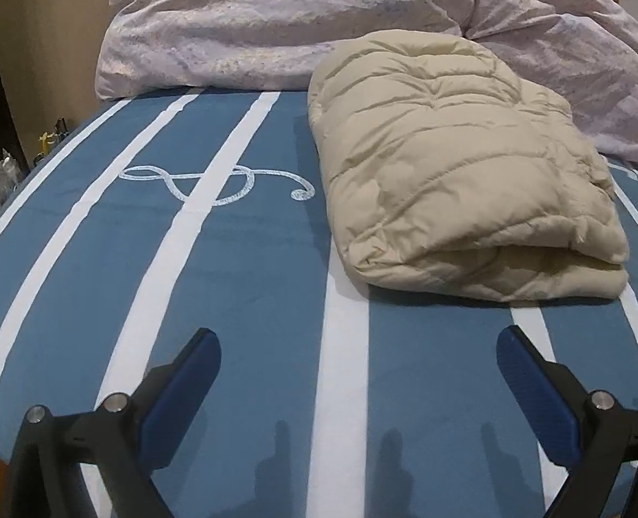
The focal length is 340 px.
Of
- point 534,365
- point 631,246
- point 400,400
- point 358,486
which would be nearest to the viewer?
point 534,365

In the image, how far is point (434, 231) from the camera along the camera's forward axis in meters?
0.182

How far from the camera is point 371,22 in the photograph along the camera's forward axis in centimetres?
39.3

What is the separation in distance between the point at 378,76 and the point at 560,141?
0.175m

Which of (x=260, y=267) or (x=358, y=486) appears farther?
(x=260, y=267)

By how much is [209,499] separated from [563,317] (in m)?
0.265

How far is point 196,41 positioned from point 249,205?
1.118 feet

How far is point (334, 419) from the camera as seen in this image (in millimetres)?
165

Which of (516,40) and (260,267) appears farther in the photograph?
(516,40)

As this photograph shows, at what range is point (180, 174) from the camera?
30.6 cm

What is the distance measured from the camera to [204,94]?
449mm

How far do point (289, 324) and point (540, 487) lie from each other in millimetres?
185

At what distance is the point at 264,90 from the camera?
44.9 centimetres

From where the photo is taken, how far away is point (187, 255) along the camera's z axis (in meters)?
0.239

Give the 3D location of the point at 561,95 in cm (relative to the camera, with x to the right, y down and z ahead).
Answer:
(38.5, -26.3, 38.5)

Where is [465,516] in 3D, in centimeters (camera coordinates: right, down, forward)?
(7.0, 13.7, 12.4)

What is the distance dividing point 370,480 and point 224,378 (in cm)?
9.7

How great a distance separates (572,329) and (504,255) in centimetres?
8.9

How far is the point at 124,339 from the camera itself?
0.191 meters

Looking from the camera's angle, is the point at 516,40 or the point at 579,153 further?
the point at 516,40

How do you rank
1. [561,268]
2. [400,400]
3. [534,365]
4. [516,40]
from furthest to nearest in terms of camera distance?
[516,40] → [561,268] → [400,400] → [534,365]

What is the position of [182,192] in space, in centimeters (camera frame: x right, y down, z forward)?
(-12.8, -6.0, 28.8)

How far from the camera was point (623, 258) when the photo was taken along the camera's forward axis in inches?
7.70
